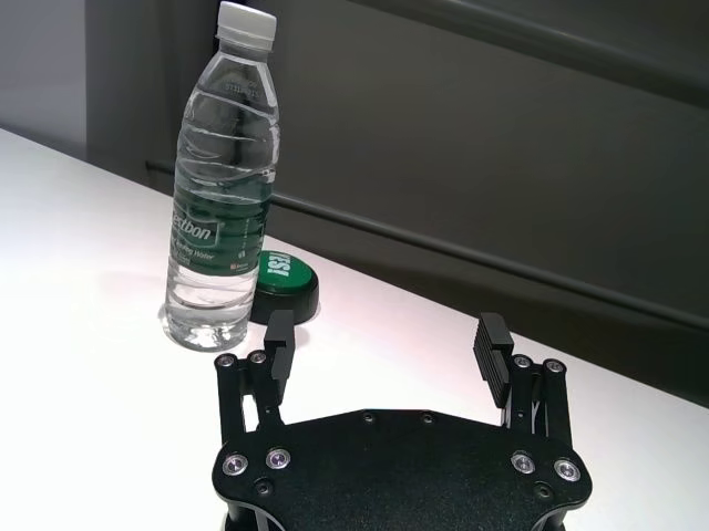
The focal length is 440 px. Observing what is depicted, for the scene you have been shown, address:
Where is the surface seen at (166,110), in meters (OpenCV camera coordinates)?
(-0.340, -0.287, 0.775)

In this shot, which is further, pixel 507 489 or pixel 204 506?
pixel 204 506

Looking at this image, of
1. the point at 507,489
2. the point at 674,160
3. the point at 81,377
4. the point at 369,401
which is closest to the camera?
the point at 507,489

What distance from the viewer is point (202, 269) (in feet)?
0.931

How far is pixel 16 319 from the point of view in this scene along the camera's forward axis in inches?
11.73

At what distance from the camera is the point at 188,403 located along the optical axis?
27.5cm

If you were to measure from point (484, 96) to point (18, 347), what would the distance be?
819 millimetres

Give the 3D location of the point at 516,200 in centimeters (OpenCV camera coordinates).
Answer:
(33.3, -14.5, 90.8)

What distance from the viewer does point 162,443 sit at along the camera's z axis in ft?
0.805

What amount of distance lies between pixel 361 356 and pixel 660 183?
806 mm

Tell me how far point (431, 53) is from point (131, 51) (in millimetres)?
511

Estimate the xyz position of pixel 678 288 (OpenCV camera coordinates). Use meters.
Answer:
(0.695, 0.038, 0.935)

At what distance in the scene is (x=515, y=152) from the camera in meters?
0.868

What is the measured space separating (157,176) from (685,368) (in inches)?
48.30

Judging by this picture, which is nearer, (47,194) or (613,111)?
(47,194)

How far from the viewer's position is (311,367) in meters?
0.339

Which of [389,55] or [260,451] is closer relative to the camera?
[260,451]

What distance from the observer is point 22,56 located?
561 mm

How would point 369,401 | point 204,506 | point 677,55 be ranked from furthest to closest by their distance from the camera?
point 677,55, point 369,401, point 204,506

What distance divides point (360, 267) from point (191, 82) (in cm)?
52.2

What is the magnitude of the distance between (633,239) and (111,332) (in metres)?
0.966

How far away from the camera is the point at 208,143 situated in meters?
0.250

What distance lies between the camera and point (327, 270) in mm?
490
